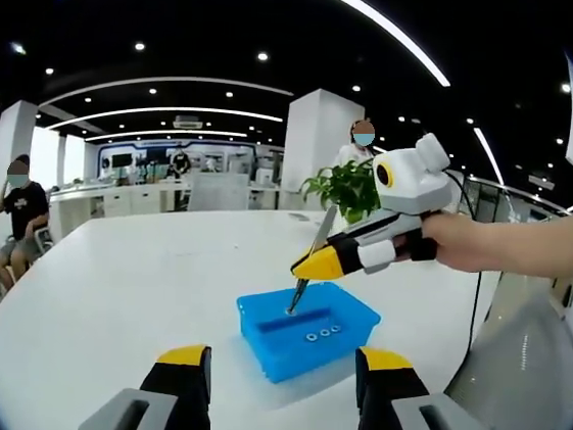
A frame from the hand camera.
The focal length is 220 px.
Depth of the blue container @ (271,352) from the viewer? 18.1 centimeters
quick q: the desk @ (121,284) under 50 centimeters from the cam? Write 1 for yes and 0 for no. 1
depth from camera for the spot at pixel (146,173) 422.3 centimeters
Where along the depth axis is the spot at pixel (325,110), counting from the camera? 298.7 centimeters
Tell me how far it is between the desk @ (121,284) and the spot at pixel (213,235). 38.8 centimeters
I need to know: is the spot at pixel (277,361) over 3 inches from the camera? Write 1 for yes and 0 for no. 1
